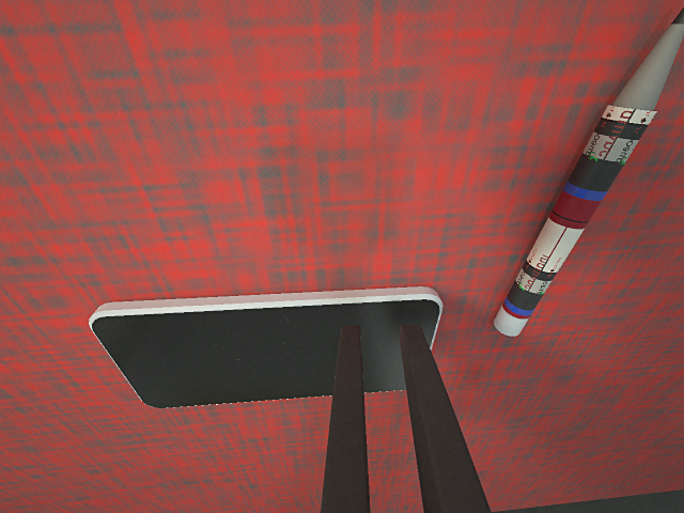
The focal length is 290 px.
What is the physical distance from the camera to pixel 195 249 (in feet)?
0.386

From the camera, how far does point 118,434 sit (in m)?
0.191

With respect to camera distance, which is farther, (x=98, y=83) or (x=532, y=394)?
(x=532, y=394)

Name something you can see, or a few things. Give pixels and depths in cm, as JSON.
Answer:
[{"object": "marker", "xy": [591, 180], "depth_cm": 10.2}, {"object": "phone", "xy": [259, 343], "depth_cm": 14.0}]

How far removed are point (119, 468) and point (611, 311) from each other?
342 mm

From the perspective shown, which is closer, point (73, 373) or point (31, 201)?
point (31, 201)

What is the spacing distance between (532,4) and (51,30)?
129mm

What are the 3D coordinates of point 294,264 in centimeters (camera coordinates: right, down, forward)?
(-2.0, 0.3, 12.6)

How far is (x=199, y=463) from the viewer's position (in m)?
0.224

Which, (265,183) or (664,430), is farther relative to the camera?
(664,430)

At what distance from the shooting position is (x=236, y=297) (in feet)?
0.427

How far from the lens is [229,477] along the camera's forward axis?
24.2cm

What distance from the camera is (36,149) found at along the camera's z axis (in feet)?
0.303

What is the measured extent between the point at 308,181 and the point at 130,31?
6.1 centimetres

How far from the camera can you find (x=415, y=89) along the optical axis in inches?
3.60

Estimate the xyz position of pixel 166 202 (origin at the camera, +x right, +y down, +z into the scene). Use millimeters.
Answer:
(-63, -19, 106)

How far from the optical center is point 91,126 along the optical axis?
0.090m

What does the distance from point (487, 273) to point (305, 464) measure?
215 mm
